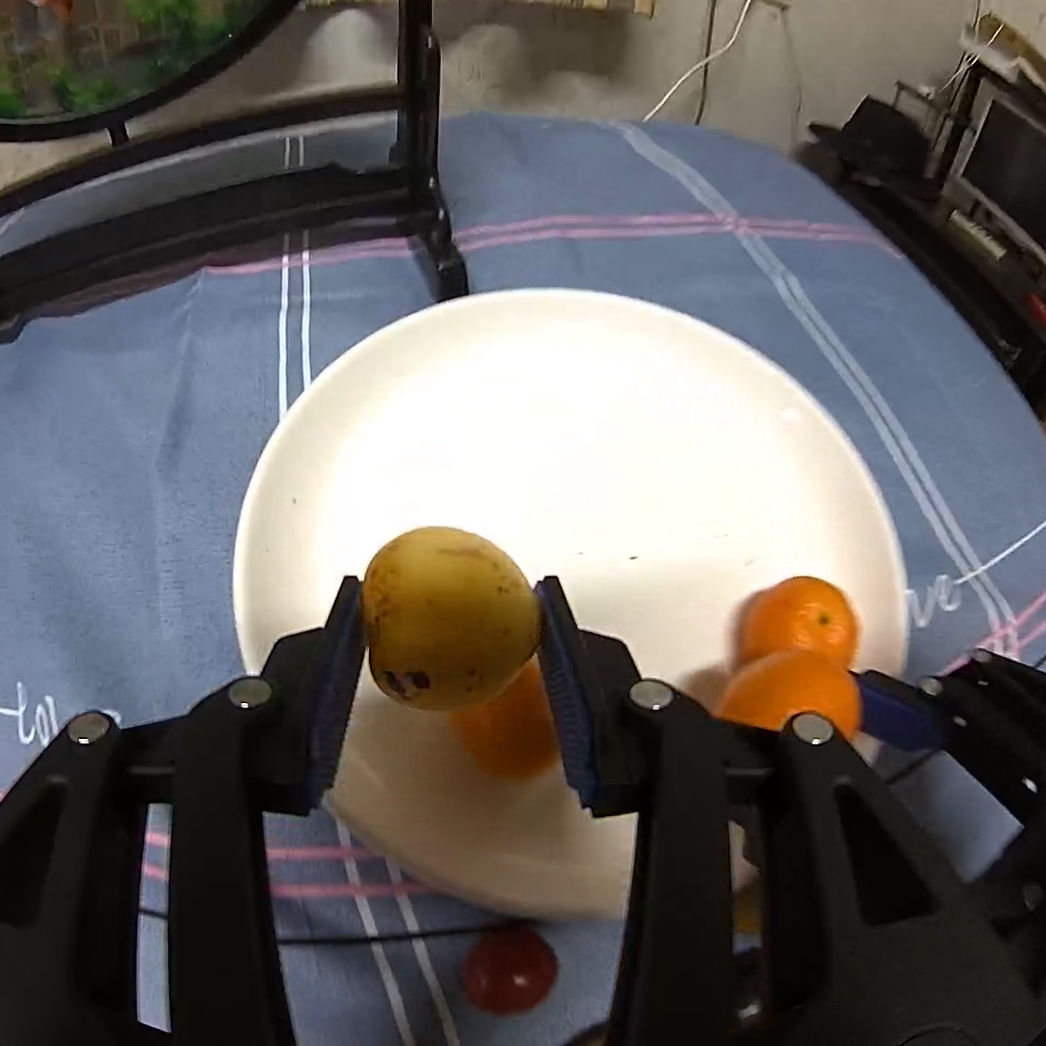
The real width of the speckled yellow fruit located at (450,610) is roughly 3 centimeters.
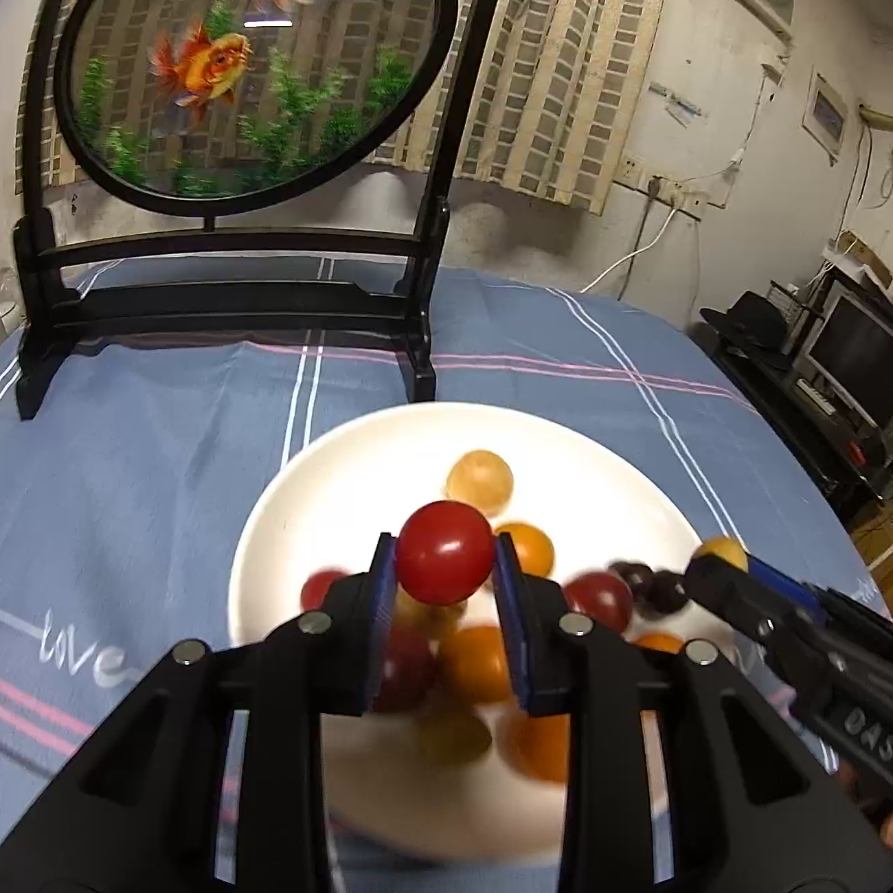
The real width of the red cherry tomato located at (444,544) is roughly 3 centimeters.
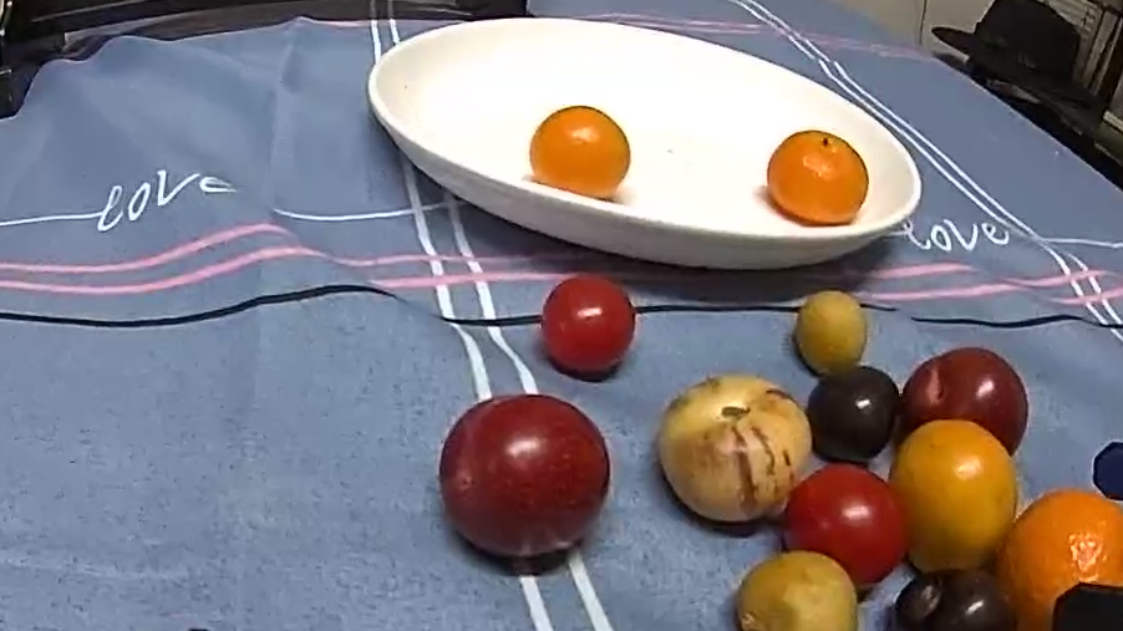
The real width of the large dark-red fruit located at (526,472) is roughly 4 centimeters.
